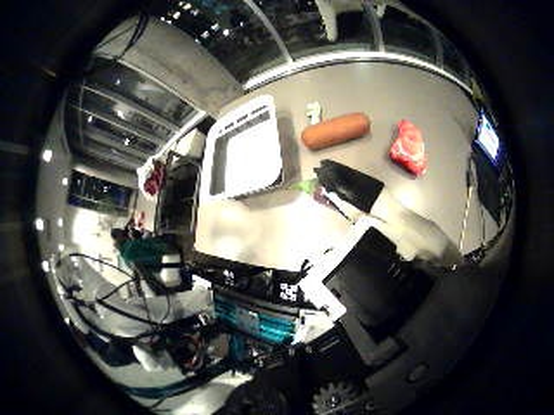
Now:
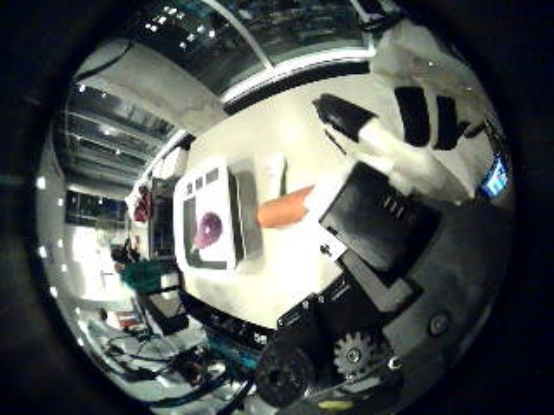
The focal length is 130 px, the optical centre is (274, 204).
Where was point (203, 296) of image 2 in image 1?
[217, 247]
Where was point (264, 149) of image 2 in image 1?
[300, 103]
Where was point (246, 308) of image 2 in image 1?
[275, 249]
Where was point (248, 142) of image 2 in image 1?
[284, 100]
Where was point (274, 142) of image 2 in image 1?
[309, 99]
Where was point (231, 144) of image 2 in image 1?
hidden
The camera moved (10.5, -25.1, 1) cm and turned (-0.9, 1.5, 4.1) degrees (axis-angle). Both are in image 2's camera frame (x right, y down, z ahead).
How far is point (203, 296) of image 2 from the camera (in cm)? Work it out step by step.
Same point in image 1: (217, 247)
Lens distortion: too large to triangulate
Depth by eye ≈ 50.7 cm
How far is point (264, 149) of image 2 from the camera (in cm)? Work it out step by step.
Same point in image 1: (300, 103)
Lens distortion: too large to triangulate
Depth by eye ≈ 45.8 cm
